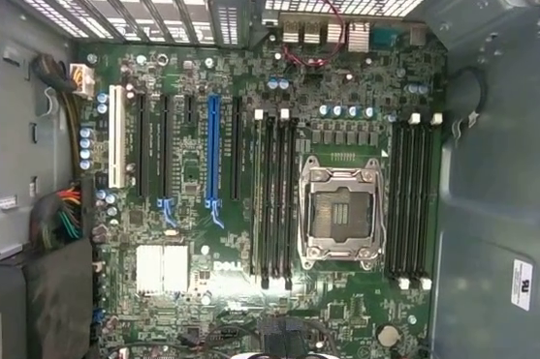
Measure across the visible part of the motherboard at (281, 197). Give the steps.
True span ≈ 30.4 cm
Endpoints: (97, 197), (436, 197)
Apparent span = 436 − 97 = 339 px
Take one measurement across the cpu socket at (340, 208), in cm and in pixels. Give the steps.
True span ≈ 8.3 cm
Endpoints: (340, 259), (341, 168)
Apparent span = √((341 − 340)² + (259 − 168)²) = 91 px
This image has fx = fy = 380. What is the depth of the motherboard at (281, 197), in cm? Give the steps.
Depth = focal length × true span / apparent span = 380 × 30.4 / 339 = 34.1 cm
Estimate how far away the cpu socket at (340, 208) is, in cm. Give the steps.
Depth = focal length × true span / apparent span = 380 × 8.3 / 91 = 34.7 cm
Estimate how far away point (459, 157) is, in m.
0.328
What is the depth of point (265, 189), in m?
0.342
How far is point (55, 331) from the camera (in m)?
0.258
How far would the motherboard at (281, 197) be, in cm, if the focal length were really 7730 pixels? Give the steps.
Depth = focal length × true span / apparent span = 7730 × 30.4 / 339 = 693.2 cm
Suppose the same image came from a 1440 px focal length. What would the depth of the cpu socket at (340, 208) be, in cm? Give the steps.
Depth = focal length × true span / apparent span = 1440 × 8.3 / 91 = 131.3 cm
